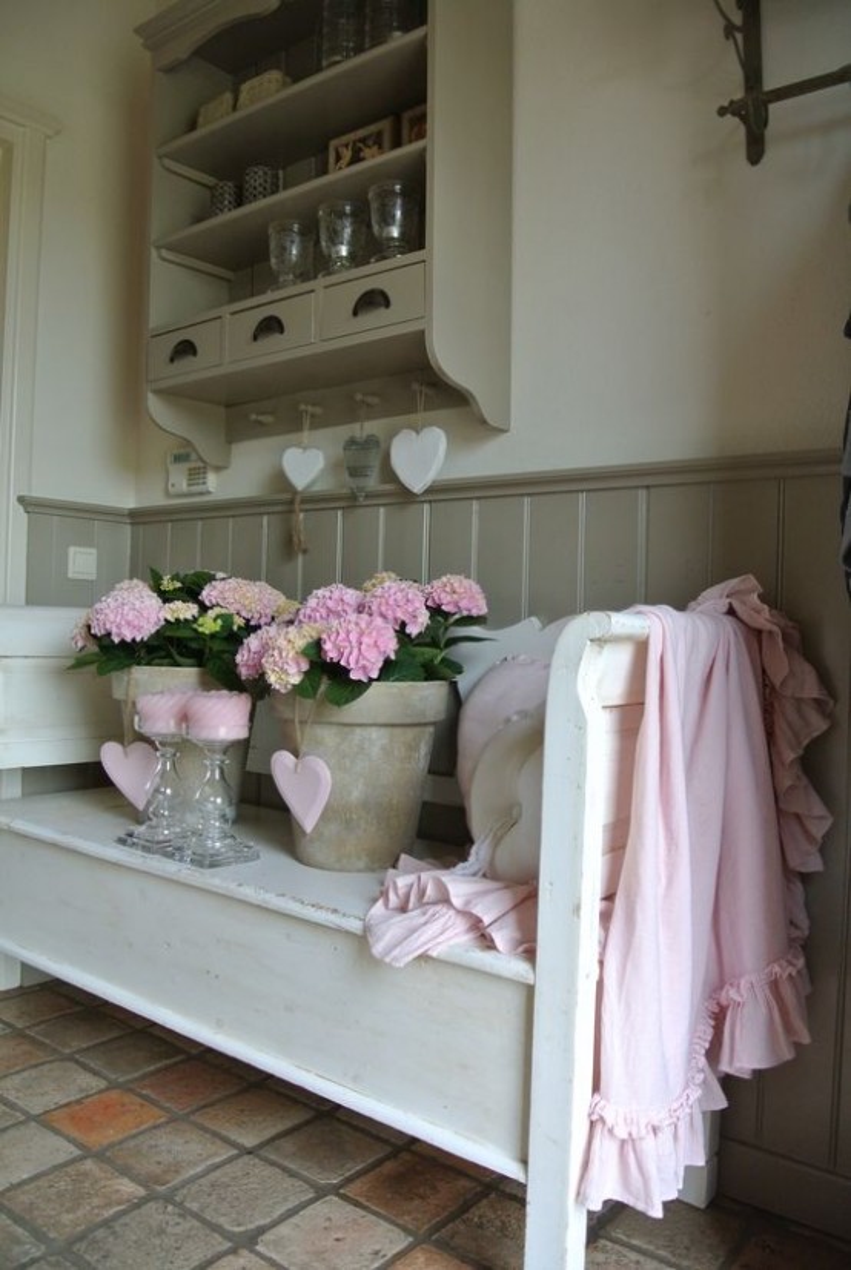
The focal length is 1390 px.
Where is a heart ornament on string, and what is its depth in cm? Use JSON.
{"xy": [301, 785], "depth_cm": 186.2}
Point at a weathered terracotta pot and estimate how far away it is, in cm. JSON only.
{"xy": [366, 770], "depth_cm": 186.6}
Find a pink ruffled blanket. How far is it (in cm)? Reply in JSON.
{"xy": [676, 889], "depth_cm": 152.8}
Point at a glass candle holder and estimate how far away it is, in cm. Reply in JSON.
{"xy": [215, 787], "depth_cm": 204.7}
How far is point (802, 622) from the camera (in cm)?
185.8
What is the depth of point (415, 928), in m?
1.608
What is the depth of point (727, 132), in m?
1.917
